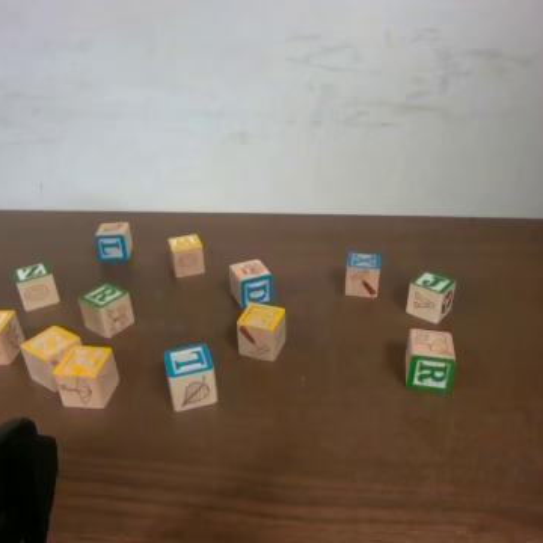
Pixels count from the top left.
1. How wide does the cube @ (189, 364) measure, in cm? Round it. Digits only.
3
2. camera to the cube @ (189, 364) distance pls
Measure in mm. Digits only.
330
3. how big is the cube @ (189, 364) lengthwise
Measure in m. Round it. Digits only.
0.04
